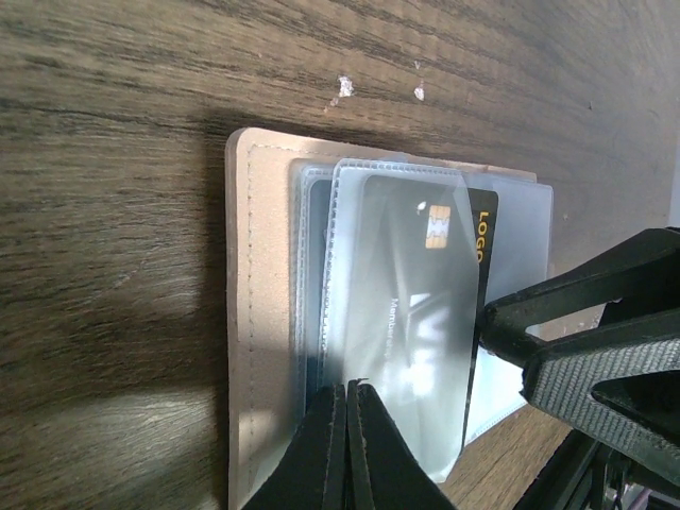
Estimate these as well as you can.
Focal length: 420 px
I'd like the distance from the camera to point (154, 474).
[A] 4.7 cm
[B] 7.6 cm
[B]
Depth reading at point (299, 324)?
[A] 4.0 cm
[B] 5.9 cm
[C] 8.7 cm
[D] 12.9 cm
[C]
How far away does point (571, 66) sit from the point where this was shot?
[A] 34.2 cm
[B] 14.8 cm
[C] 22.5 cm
[C]
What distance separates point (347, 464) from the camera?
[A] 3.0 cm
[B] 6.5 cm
[B]
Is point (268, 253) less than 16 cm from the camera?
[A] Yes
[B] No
[A]
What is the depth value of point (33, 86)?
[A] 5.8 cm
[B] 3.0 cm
[A]
